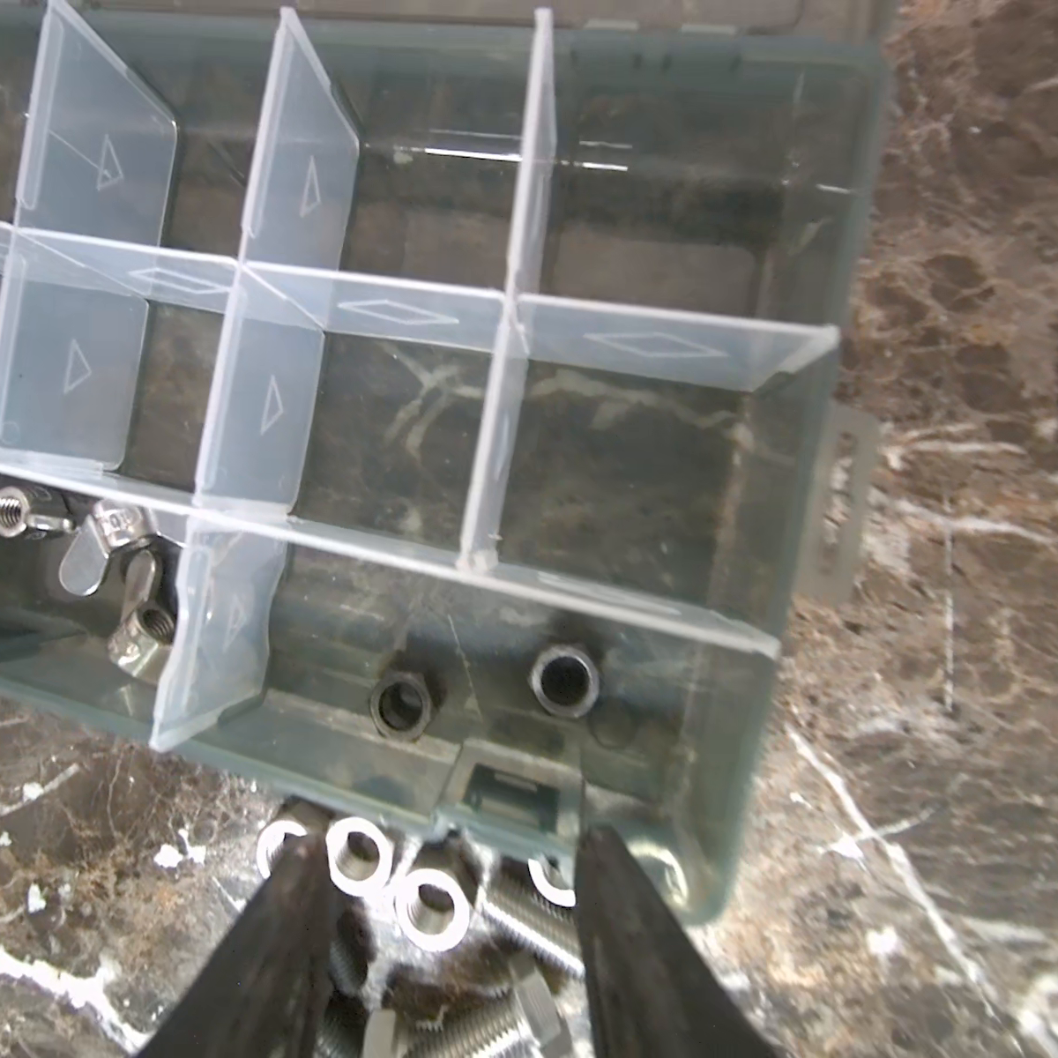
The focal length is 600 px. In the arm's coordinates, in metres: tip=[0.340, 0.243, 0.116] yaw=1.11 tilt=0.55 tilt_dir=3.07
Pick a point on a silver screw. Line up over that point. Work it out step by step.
Silver screw: at (511, 909)
Spot straight below the gripper: (522, 701)
Error right in the picture: about -0.003 m
Error up in the picture: about -0.057 m
Picture right, in the arm's axes = (cos(yaw), sin(yaw)) = (cos(1.11), sin(1.11)) = (0.445, 0.896)
Picture up, in the arm's axes = (-sin(yaw), cos(yaw)) = (-0.896, 0.445)
Move = error right * picture right + error up * picture up = -0.003 * (0.445, 0.896) + (-0.057) * (-0.896, 0.445) = (0.050, -0.028) m
Target = tip + move = (0.340, 0.243) + (0.050, -0.028) = (0.390, 0.215) m
Length of the move = sqrt(0.050^2 + (-0.028)^2) = 0.057 m
Lined up before the move (within 0.02 m)? 0.057 >= 0.02, so no
